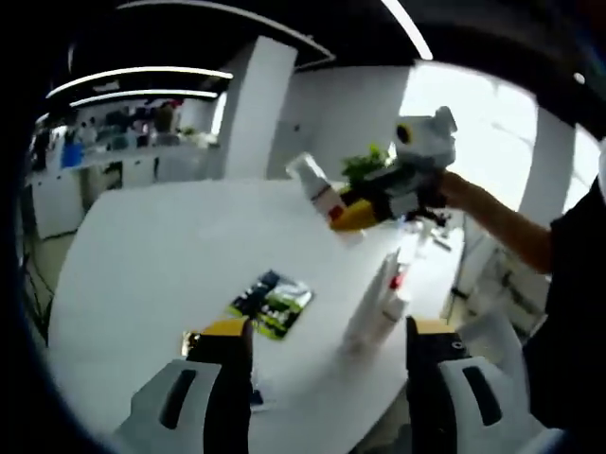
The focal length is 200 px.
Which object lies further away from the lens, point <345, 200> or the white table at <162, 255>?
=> white table at <162, 255>
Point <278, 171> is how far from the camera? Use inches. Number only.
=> 126.6
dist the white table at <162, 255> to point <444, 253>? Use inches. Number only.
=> 43.1
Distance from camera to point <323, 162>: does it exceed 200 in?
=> nope
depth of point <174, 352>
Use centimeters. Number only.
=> 19.2
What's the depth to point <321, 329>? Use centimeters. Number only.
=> 32.6
